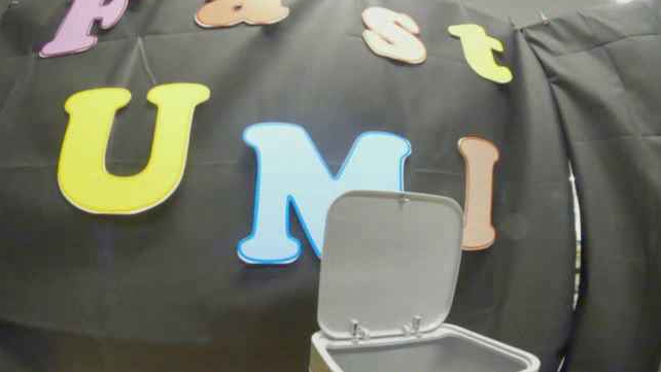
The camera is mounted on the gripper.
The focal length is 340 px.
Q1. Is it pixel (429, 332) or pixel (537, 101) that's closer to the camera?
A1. Pixel (429, 332)

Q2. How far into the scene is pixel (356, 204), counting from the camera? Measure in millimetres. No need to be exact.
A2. 423 millimeters

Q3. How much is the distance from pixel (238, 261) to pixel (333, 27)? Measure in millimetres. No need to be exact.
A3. 767 millimeters

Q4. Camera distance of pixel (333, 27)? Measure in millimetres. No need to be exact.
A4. 863 millimeters

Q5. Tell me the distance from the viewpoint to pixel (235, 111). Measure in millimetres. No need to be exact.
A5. 717 millimeters

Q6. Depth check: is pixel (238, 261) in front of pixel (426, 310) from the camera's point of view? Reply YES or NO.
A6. NO

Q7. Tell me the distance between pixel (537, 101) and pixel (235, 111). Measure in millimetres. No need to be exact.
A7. 1141 millimeters

